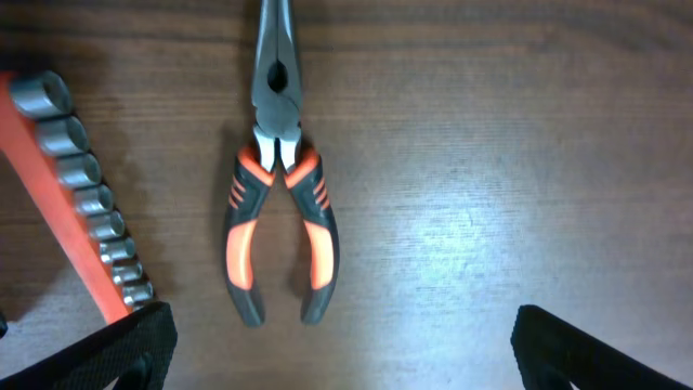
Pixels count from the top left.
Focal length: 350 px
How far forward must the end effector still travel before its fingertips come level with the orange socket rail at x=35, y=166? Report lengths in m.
0.050
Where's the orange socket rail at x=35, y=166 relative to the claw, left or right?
left
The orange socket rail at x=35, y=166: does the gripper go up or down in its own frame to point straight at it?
up
